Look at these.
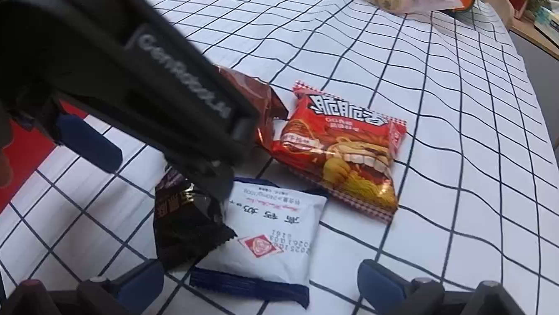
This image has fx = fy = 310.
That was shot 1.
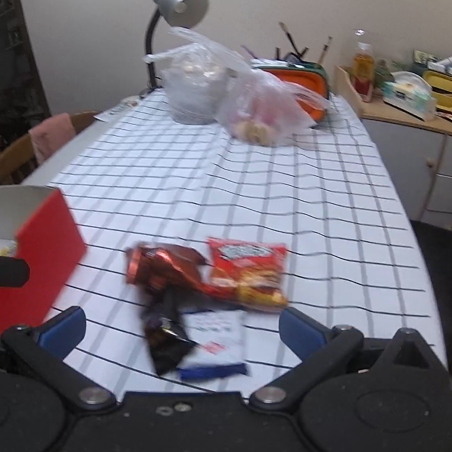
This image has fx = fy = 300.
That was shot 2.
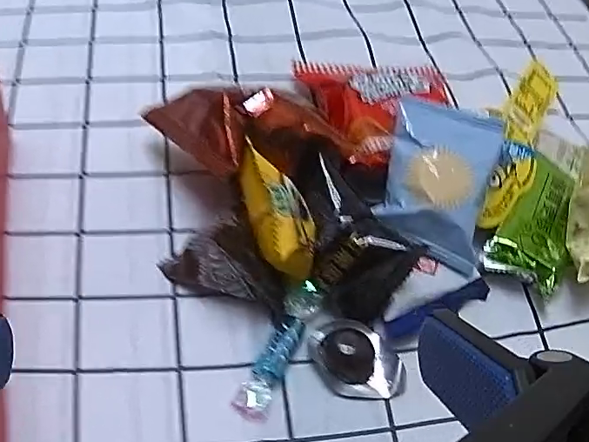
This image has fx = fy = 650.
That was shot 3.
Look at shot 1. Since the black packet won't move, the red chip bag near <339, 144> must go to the left in the image to meet it.
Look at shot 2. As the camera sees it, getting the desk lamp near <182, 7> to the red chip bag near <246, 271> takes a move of 7.2 cm to the right, 65.3 cm down and 30.8 cm back.
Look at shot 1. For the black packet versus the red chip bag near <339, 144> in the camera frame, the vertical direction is down.
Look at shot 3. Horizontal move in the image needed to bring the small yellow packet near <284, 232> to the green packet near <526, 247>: right.
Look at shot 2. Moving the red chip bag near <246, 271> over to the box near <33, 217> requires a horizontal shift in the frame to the left.
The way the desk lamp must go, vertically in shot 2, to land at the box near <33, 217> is down.
